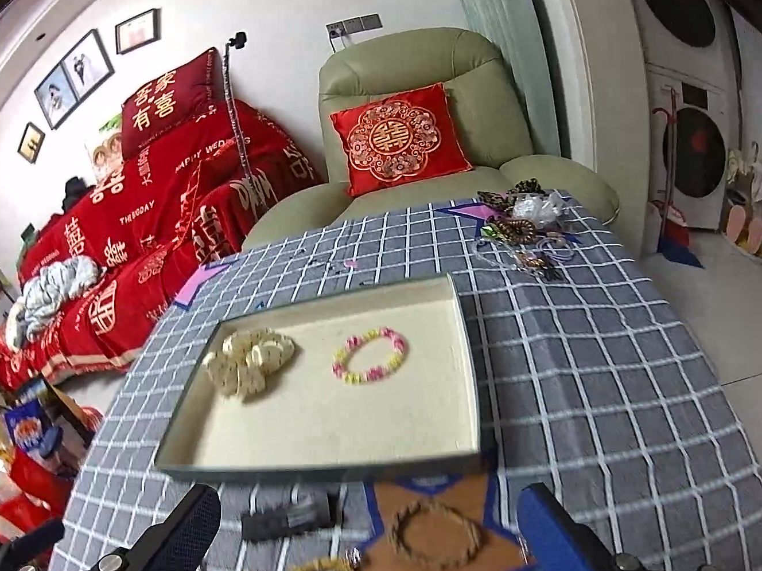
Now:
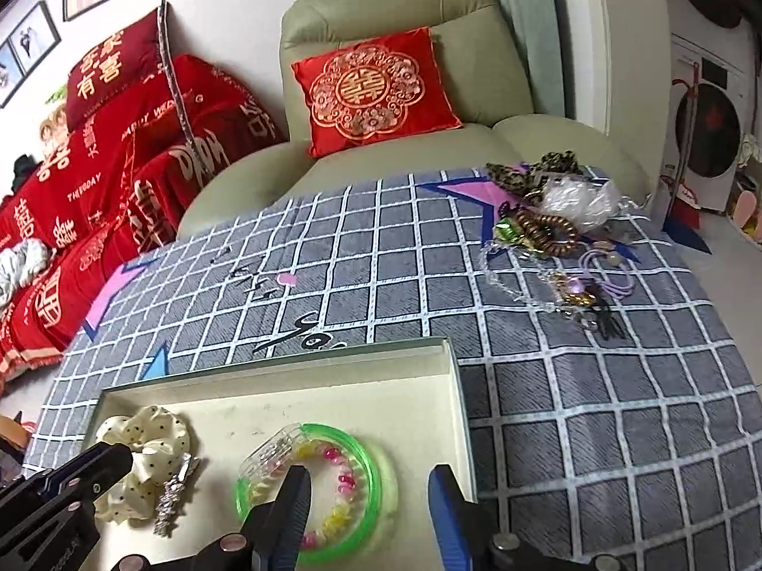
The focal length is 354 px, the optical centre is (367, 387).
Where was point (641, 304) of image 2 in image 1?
[577, 264]
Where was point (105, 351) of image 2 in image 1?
[204, 314]
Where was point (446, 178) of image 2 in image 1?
[454, 204]
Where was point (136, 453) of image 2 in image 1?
[257, 348]
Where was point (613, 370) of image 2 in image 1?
[552, 293]
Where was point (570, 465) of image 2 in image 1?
[524, 333]
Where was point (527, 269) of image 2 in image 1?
[501, 250]
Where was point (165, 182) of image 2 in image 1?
[228, 208]
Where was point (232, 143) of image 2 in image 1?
[278, 182]
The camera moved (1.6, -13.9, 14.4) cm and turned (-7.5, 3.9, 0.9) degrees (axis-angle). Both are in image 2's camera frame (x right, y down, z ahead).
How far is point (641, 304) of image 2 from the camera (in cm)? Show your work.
Match in image 1: (577, 264)
Lens distortion: too large to triangulate
Estimated depth ≈ 21.3 cm
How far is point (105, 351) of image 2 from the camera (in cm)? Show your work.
Match in image 1: (204, 314)
Lens distortion: too large to triangulate
Estimated depth ≈ 34.6 cm
